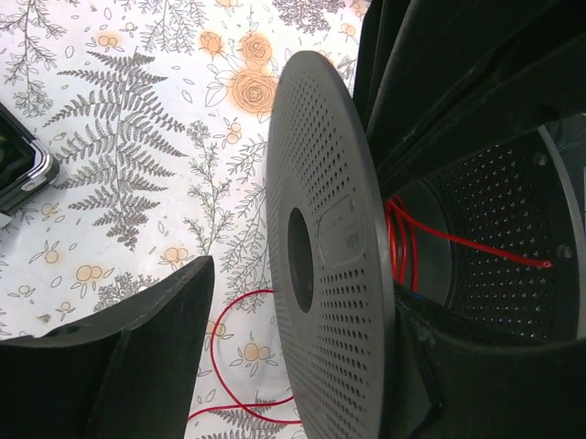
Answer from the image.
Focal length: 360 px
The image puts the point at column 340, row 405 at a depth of 13 centimeters.
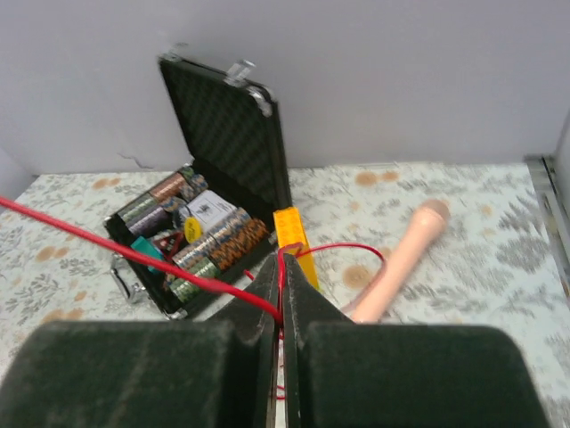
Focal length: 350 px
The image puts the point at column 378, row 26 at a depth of 48 centimeters.
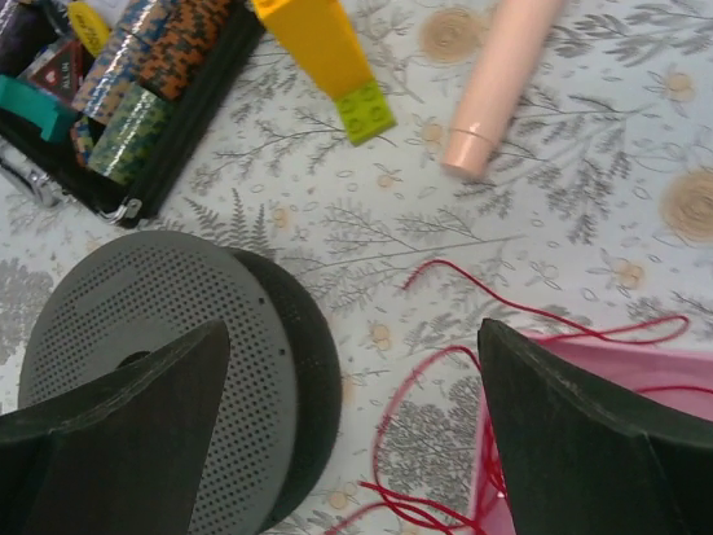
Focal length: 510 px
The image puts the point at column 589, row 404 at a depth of 8 centimeters.
